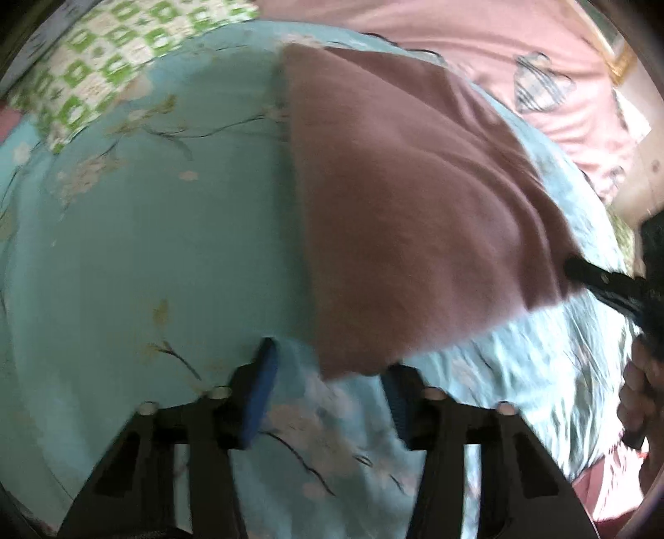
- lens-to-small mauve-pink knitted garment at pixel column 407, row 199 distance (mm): 105
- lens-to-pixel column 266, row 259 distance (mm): 140
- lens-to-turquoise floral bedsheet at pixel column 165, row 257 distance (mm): 125
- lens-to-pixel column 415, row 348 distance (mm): 95
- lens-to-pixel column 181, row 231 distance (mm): 132
